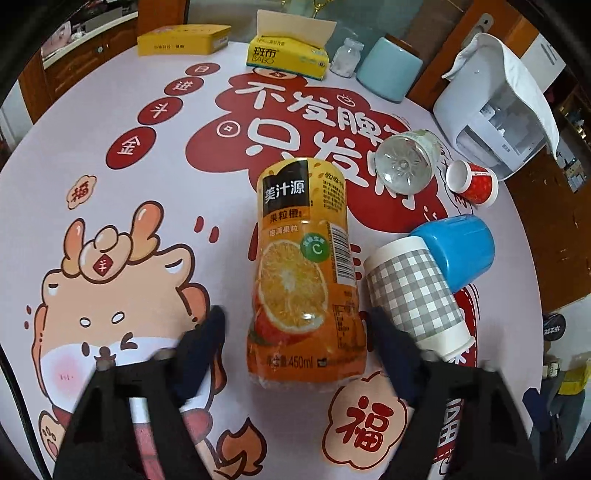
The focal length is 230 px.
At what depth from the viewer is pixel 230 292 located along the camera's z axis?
0.147 metres

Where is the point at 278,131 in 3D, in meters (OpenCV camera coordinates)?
(-0.017, -0.130, 0.223)

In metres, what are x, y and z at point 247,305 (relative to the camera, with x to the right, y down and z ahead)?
(-0.031, 0.037, 0.147)

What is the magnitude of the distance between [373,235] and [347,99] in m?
0.254

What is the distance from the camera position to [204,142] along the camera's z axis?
19.1 centimetres

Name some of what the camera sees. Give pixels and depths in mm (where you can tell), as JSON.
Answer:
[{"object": "clear bottle", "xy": [406, 160]}, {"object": "blue cup", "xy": [458, 247], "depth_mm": 150}, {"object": "checked paper cup", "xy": [414, 295], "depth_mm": 122}]

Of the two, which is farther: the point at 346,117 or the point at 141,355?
the point at 346,117

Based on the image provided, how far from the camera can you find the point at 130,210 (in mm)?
146

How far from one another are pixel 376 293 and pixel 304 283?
7.0 centimetres

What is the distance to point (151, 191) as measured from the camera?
15.7 centimetres

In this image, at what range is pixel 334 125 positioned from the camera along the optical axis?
25.7 centimetres

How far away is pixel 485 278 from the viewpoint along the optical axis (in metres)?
0.237

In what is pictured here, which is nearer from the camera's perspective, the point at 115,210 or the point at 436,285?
the point at 436,285

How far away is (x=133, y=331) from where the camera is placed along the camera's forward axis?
117 millimetres

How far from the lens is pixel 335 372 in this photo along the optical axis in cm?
8.6

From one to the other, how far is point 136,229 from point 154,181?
0.154ft

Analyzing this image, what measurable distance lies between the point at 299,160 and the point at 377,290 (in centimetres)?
9.7

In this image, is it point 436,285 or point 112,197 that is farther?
point 112,197
